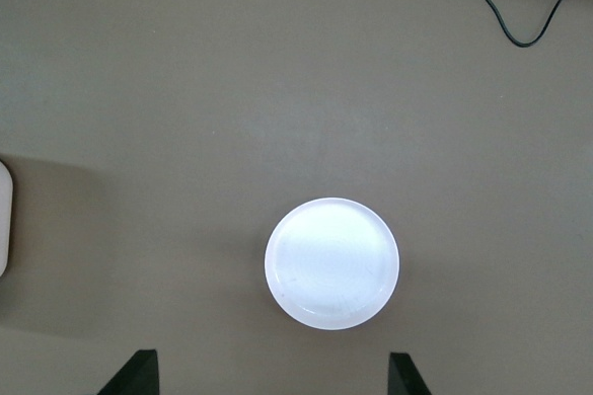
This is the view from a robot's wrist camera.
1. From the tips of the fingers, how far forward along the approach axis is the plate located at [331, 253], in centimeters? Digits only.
38.6
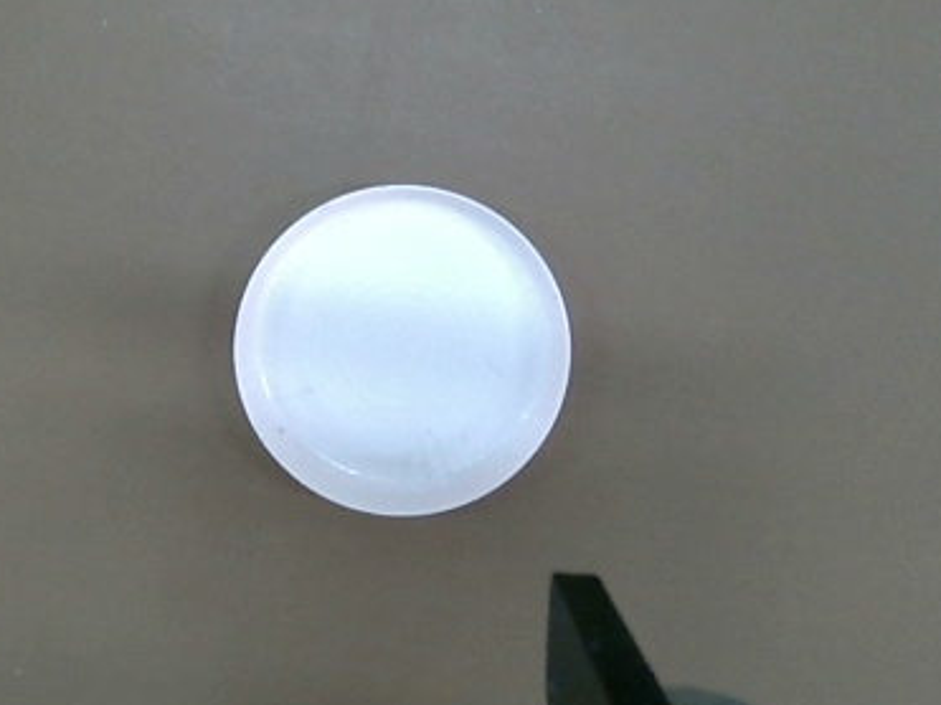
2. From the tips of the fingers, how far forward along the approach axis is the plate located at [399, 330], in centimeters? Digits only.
38.6
